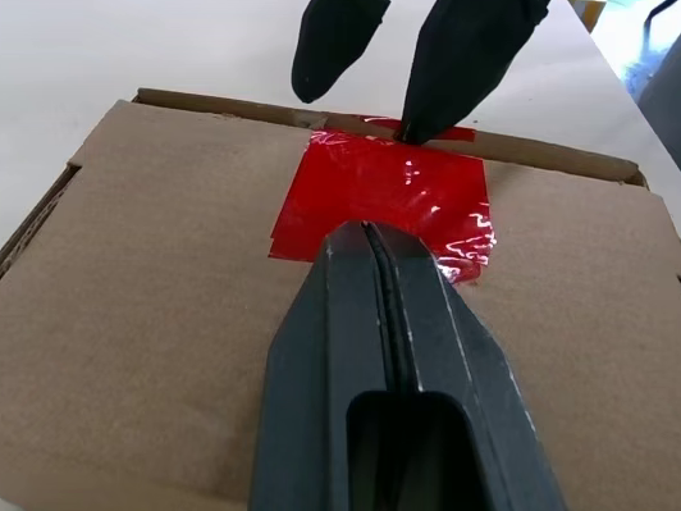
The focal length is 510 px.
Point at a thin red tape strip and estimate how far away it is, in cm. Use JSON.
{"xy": [429, 192], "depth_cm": 12.1}
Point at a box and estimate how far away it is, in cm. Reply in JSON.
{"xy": [91, 378], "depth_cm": 8.5}
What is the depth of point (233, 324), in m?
0.092
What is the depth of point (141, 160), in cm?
12.3
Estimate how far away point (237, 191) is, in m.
0.118
